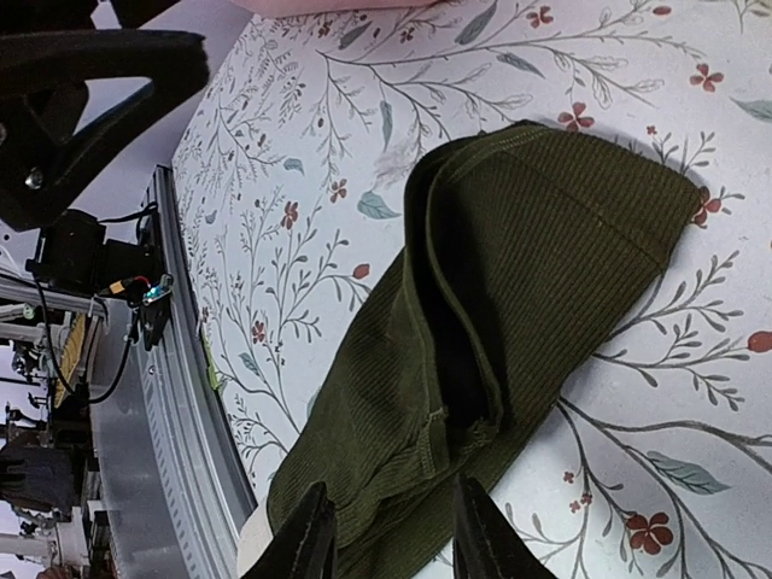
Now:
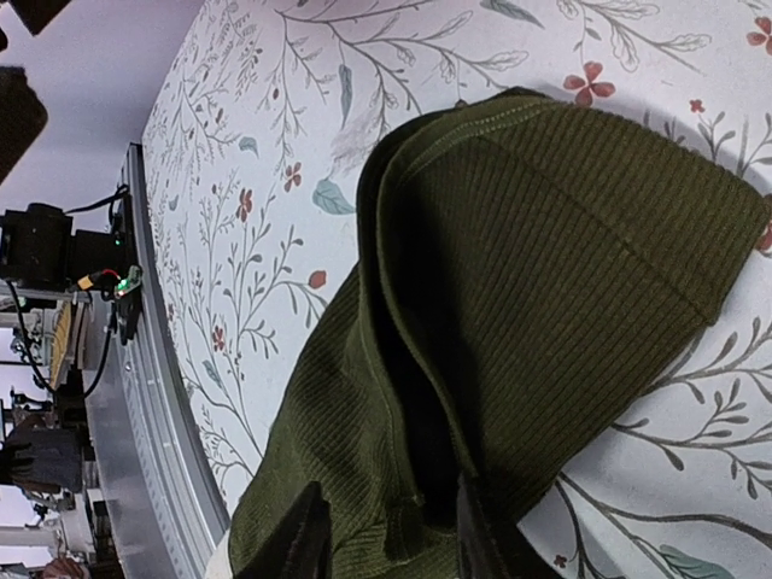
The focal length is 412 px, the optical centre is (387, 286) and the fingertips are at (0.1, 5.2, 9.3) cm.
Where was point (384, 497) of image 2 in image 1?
[417, 420]
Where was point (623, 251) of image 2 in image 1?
[598, 222]
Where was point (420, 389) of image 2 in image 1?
[454, 334]
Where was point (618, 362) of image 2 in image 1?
[599, 297]
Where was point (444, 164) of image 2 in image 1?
[477, 171]
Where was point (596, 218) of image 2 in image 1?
[580, 203]
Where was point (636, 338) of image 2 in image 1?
[610, 280]
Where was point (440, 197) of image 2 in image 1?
[474, 194]
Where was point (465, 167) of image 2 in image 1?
[492, 172]
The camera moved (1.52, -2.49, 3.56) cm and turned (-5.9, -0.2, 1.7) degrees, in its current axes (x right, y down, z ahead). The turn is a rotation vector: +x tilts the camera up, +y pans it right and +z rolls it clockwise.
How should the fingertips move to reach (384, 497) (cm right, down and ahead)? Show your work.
Same point in image 1: (417, 420)
Lens distortion: too large to triangulate
Estimated depth: about 10.0 cm
Right of the camera: about -0.1 cm
Down from the camera: about 5.6 cm
Offset = (right, down, depth) - fingertips = (-0.1, 5.6, 10.0) - (0.1, 5.2, 9.3) = (-0.2, 0.4, 0.7) cm
Is that point where the fingertips would close? yes
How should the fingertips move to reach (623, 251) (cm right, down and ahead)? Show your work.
Same point in image 1: (598, 222)
Lens distortion: too large to triangulate
Estimated depth: about 7.6 cm
Right of the camera: about 4.9 cm
Down from the camera: about -0.7 cm
Offset = (right, down, depth) - fingertips = (4.9, -0.7, 7.6) - (0.1, 5.2, 9.3) = (4.8, -5.9, -1.7) cm
Is that point where the fingertips would close? no
